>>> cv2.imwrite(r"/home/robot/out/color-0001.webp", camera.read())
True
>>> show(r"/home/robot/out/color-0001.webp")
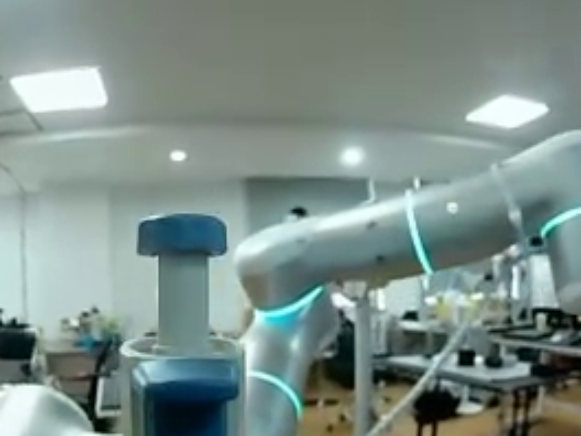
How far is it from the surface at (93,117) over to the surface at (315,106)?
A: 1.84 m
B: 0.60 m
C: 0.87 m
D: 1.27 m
A
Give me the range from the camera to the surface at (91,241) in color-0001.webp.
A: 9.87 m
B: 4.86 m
B
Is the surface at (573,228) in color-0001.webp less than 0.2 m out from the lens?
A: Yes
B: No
B
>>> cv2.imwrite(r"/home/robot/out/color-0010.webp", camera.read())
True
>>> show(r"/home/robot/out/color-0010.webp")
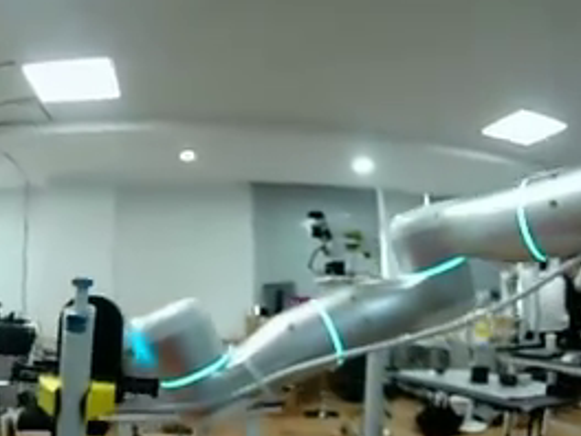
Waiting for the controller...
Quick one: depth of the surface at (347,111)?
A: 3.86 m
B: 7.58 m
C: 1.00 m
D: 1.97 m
A
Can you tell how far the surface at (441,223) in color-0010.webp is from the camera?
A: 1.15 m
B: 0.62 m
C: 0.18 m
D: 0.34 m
B
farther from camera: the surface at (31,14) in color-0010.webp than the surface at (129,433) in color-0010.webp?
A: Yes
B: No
A
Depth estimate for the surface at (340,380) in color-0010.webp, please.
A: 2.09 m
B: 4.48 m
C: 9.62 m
B
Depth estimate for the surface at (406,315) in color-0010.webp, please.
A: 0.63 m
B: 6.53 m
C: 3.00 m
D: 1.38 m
A
